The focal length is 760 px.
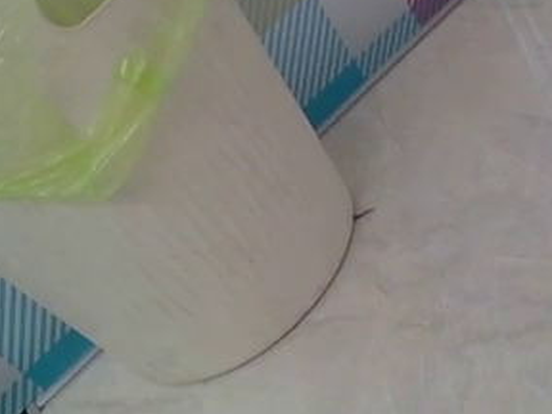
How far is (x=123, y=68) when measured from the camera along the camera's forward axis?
15.10 inches

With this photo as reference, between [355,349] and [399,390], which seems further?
[355,349]

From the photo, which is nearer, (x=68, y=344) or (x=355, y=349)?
(x=355, y=349)

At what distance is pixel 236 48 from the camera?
1.495 ft

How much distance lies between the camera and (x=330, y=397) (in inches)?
17.90

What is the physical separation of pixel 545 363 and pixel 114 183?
0.804ft

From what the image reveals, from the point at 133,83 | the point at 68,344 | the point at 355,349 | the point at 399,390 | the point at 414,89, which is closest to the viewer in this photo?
the point at 133,83

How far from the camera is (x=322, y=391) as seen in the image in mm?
462

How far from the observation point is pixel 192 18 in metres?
0.406

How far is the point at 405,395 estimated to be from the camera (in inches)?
16.71

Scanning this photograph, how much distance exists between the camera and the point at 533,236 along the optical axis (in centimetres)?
45.2

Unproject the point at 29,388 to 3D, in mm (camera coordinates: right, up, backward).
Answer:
(-220, -163, -701)

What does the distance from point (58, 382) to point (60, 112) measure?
34.7 centimetres

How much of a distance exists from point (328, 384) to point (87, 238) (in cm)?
16.8

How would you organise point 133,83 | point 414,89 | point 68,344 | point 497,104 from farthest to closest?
point 68,344, point 414,89, point 497,104, point 133,83

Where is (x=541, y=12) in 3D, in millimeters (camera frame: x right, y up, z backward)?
(225, 165, -619)

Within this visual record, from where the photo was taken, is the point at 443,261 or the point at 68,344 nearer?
the point at 443,261

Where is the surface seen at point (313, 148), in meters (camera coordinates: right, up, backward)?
(0.027, 0.041, -0.528)

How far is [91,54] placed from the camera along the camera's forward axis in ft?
1.228

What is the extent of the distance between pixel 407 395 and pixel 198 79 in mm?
213

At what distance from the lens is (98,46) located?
37.5cm

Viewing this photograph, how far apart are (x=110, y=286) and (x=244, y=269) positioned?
8.1cm

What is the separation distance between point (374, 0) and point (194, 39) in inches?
15.73
